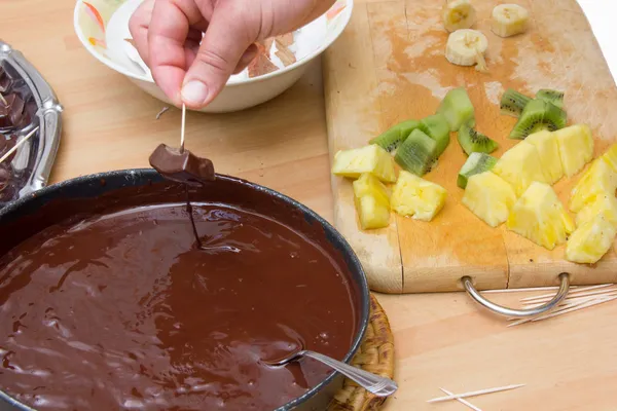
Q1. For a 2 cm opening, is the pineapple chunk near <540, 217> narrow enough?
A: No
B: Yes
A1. A

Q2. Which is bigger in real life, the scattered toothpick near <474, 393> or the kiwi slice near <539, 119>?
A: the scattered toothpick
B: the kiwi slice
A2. A

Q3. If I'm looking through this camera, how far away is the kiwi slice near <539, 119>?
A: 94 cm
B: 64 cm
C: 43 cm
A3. A

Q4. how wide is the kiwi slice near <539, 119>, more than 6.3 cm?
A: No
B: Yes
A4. A

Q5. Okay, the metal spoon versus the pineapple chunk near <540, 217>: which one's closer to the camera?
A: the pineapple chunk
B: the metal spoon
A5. B

